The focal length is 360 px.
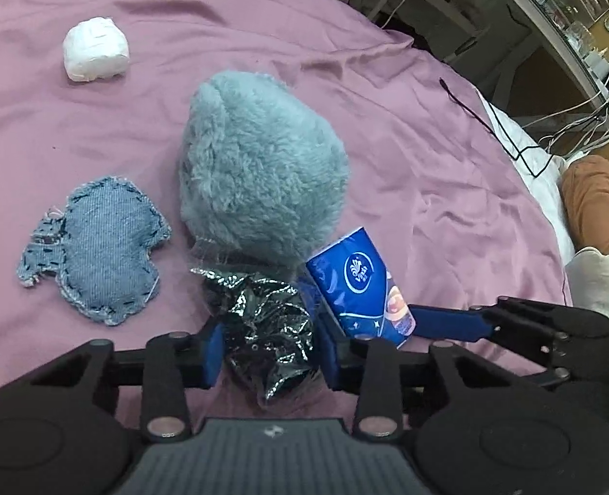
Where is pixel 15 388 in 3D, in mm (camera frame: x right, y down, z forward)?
(-61, 31, 55)

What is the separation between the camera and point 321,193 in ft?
0.47

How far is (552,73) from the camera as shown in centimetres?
84.1

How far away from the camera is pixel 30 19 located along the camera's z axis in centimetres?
17.3

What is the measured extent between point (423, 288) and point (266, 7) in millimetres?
307

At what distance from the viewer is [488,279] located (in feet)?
0.98

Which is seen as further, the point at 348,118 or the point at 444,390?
the point at 348,118

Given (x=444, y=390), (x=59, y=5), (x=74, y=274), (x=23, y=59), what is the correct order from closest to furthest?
(x=444, y=390), (x=74, y=274), (x=23, y=59), (x=59, y=5)

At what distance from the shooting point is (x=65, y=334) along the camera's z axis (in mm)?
129

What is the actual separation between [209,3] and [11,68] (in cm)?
18.6

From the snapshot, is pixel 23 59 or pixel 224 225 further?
pixel 23 59

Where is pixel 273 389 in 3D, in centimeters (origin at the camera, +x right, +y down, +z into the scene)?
(-1.1, 5.4, 12.9)

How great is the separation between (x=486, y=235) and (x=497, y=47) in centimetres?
104.0

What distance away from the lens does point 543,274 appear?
367mm

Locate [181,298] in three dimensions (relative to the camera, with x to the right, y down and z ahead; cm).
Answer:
(-5.7, 2.4, 16.2)

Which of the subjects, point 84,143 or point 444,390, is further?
point 84,143

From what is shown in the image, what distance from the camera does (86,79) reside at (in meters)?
0.18

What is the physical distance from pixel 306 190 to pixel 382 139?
0.637ft

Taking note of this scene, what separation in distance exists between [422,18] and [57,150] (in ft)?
3.54

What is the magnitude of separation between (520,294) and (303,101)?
0.29m

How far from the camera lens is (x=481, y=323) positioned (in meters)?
0.19

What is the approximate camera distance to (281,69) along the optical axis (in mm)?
254

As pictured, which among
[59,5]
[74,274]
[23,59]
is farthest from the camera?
[59,5]
